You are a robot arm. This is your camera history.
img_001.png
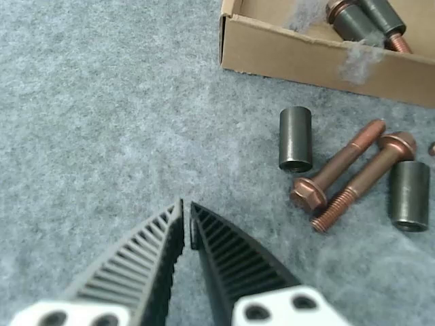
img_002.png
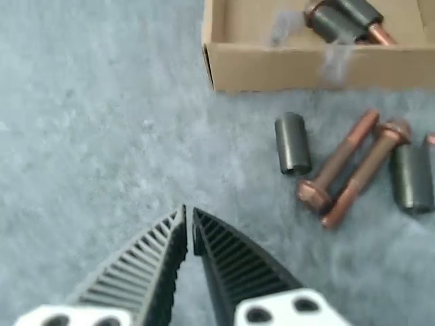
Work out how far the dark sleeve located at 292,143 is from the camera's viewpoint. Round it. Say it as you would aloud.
Seventeen centimetres
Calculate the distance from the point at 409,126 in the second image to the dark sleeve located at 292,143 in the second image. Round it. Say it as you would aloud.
Seven centimetres
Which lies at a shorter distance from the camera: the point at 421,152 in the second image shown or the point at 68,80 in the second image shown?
The point at 421,152 in the second image shown
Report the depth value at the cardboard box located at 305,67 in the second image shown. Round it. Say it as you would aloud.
Nineteen centimetres
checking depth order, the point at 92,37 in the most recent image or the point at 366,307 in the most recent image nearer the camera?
The point at 366,307 in the most recent image
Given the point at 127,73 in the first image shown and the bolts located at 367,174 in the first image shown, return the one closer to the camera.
The bolts located at 367,174 in the first image shown
